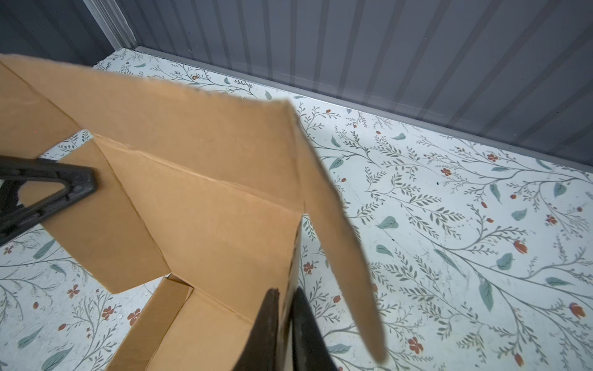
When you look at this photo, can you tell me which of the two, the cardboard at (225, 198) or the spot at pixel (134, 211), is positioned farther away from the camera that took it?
Farther: the spot at pixel (134, 211)
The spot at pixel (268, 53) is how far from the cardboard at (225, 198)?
Around 0.435 metres, point to point.
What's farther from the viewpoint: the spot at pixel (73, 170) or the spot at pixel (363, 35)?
The spot at pixel (363, 35) is further away.
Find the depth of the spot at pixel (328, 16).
Around 0.357 metres.
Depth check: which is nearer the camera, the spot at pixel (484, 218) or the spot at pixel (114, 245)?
The closer one is the spot at pixel (114, 245).
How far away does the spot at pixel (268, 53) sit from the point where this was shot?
Roughly 0.456 metres from the viewpoint.
